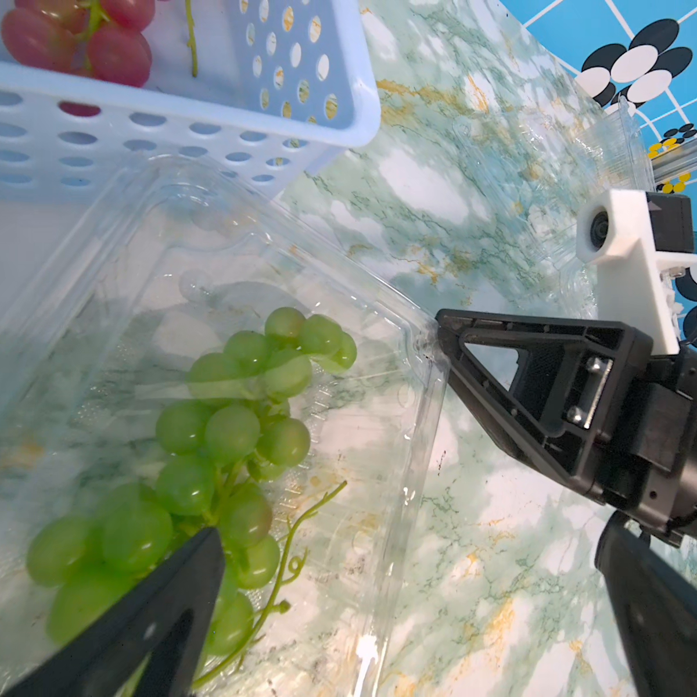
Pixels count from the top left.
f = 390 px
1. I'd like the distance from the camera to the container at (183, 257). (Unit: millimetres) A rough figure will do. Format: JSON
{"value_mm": 173}
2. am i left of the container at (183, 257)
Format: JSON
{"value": false}
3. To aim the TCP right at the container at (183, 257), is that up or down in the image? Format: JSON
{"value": "up"}
